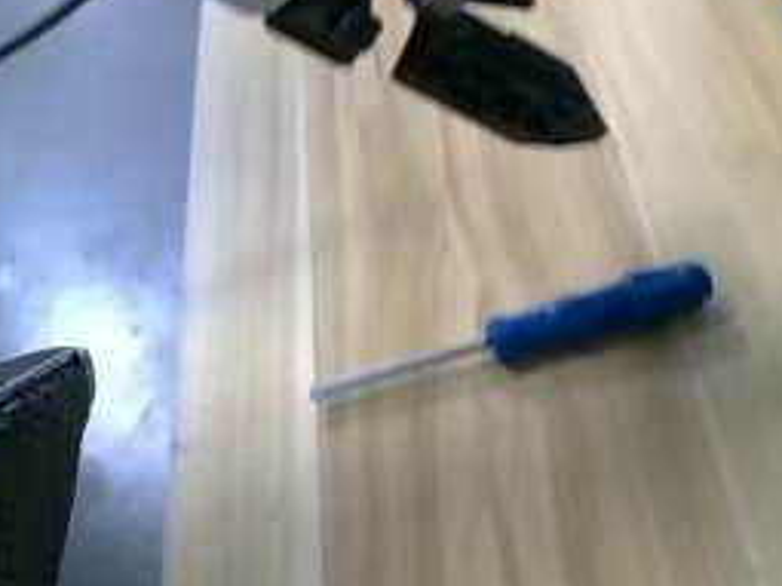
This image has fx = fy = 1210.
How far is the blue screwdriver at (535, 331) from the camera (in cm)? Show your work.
Actual span ≈ 14.7 cm
Edges: (314, 397), (708, 281)
Span in pixels = sqrt((708 - 314)^2 + (397 - 281)^2) = 411 px
Depth = focal length * actual span / span in pixels = 1210 * 14.7 / 411 = 43.3 cm
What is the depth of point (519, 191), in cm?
48.9
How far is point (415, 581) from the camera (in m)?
0.371
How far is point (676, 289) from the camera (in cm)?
43.2
